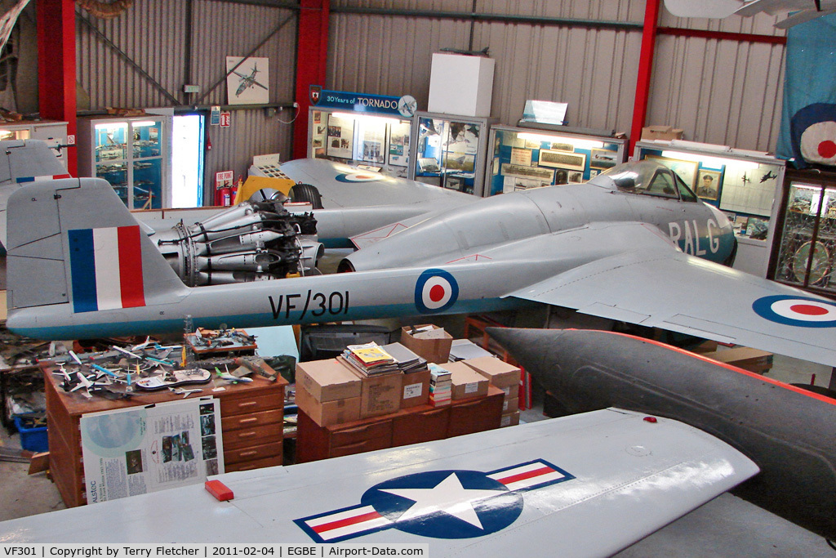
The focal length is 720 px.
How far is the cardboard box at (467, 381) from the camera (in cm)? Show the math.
Opposite edges: (439, 365), (487, 394)
True size ≈ 43.0 cm
Size in pixels = √((487 − 439)² + (394 − 365)²) = 56 px
Distance from the camera = focal length × true size ÷ size in pixels = 720 × 43.0 ÷ 56 = 552.9 cm
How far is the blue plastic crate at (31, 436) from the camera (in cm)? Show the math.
Opposite edges: (29, 417), (29, 451)
True size ≈ 25.0 cm
Size in pixels = 451 − 417 = 34 px
Distance from the camera = focal length × true size ÷ size in pixels = 720 × 25.0 ÷ 34 = 529.4 cm
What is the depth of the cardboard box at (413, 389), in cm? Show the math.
Opposite edges: (415, 371), (415, 406)
True size ≈ 25.3 cm
Size in pixels = 406 − 371 = 35 px
Distance from the camera = focal length × true size ÷ size in pixels = 720 × 25.3 ÷ 35 = 520.5 cm
